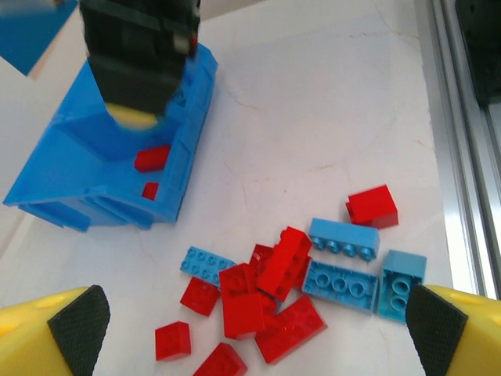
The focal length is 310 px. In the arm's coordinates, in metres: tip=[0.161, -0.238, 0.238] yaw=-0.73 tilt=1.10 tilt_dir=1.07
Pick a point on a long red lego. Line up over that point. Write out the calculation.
Long red lego: at (277, 278)
Where the gripper would land: (362, 362)
Gap right in the image ≈ -0.053 m
Gap up in the image ≈ 0.064 m
Image right, in the arm's axes = (cos(yaw), sin(yaw)) = (cos(-0.73), sin(-0.73)) = (0.745, -0.667)
Image up, in the arm's axes = (-sin(yaw), cos(yaw)) = (0.667, 0.745)
Move = gap right · image right + gap up · image up = -0.053 · (0.745, -0.667) + 0.064 · (0.667, 0.745) = (0.003, 0.083) m
Target = tip + move = (0.161, -0.238) + (0.003, 0.083) = (0.164, -0.155) m
Length of the move = √(0.003² + 0.083²) = 0.083 m
Already lined up (within 0.02 m)? 0.083 ≥ 0.02, so no
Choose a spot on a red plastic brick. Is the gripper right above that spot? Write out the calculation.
Red plastic brick: at (173, 344)
Where the gripper would land: (362, 362)
Gap right in the image ≈ -0.180 m
Gap up in the image ≈ 0.021 m
Image right, in the arm's axes = (cos(yaw), sin(yaw)) = (cos(-0.73), sin(-0.73)) = (0.745, -0.667)
Image up, in the arm's axes = (-sin(yaw), cos(yaw)) = (0.667, 0.745)
Move = gap right · image right + gap up · image up = -0.180 · (0.745, -0.667) + 0.021 · (0.667, 0.745) = (-0.120, 0.136) m
Target = tip + move = (0.161, -0.238) + (-0.120, 0.136) = (0.041, -0.102) m
Length of the move = √((-0.120)² + 0.136²) = 0.181 m
Lined up (within 0.02 m)? 0.181 ≥ 0.02, so no
